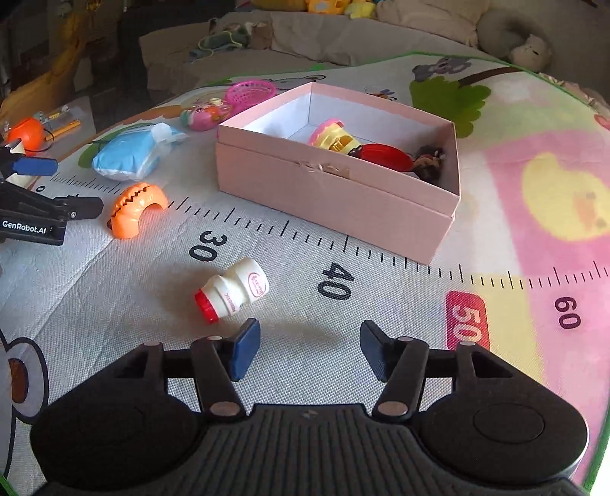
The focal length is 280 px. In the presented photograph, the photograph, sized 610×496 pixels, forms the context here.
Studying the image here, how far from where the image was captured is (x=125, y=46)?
4.444ft

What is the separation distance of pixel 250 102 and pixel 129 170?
234 mm

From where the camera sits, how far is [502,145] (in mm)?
286

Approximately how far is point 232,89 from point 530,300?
494 millimetres

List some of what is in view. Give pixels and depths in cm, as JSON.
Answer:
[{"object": "red cap", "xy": [206, 306], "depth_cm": 15.7}, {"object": "printed play mat", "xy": [381, 305], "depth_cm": 19.0}]

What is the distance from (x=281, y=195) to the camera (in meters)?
0.230

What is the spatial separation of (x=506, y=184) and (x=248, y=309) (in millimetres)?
304

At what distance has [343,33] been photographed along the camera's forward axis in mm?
1054

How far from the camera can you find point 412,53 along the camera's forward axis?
615mm

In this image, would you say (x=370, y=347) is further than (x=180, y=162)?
No

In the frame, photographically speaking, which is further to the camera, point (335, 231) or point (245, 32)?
point (245, 32)

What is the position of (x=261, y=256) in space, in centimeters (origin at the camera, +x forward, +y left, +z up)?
(21.0, 3.5, 0.0)

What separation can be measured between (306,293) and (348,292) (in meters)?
0.030

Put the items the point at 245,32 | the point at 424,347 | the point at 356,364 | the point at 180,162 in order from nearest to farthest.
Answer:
the point at 424,347
the point at 356,364
the point at 180,162
the point at 245,32

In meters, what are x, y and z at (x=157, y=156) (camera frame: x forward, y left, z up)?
(0.270, 0.170, 0.111)

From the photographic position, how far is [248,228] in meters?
0.228

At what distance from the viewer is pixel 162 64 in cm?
128.1

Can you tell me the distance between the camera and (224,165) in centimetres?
23.4
